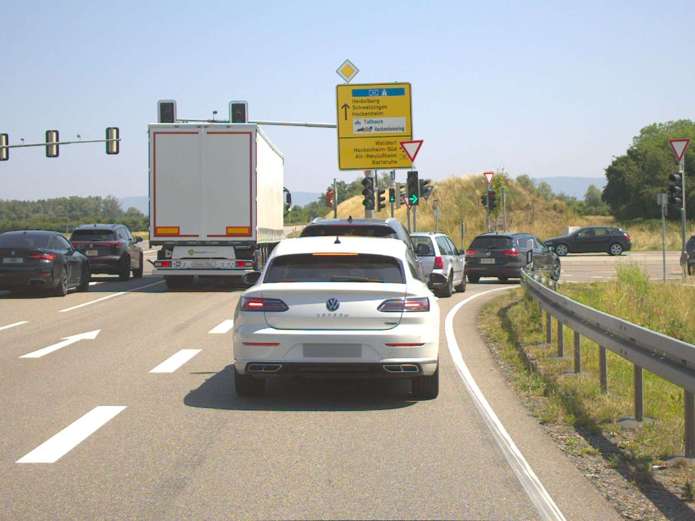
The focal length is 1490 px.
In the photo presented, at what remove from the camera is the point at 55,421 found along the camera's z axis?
1167 cm

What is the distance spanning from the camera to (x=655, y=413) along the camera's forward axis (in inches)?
476

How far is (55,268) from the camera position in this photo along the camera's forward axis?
32.1 meters

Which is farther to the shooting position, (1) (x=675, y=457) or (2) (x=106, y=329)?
(2) (x=106, y=329)

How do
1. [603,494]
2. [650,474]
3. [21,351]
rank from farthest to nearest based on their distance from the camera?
1. [21,351]
2. [650,474]
3. [603,494]

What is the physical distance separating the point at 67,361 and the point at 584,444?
26.3 feet

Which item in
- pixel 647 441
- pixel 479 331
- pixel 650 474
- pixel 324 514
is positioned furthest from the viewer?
pixel 479 331

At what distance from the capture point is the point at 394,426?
37.8 ft

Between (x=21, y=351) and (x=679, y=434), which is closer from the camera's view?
(x=679, y=434)

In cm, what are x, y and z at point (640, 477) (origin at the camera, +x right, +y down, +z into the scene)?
(186, 137, 944)

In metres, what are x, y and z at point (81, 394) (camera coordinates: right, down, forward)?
(-2.44, 1.22, 13.69)

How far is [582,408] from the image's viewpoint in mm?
12497

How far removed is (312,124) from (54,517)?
44784 mm

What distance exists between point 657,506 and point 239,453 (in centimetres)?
305

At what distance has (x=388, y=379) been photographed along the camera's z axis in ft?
41.1

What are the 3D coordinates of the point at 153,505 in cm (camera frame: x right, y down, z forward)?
(-106, 133, 813)

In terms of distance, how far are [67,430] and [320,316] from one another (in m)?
2.39

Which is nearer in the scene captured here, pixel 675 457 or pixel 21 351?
pixel 675 457

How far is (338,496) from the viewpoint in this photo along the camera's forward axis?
8.50 metres

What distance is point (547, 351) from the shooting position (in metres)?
19.0

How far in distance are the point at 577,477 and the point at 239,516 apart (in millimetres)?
2317

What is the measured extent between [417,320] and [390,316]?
0.73 ft

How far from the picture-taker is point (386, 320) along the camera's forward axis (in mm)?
12362
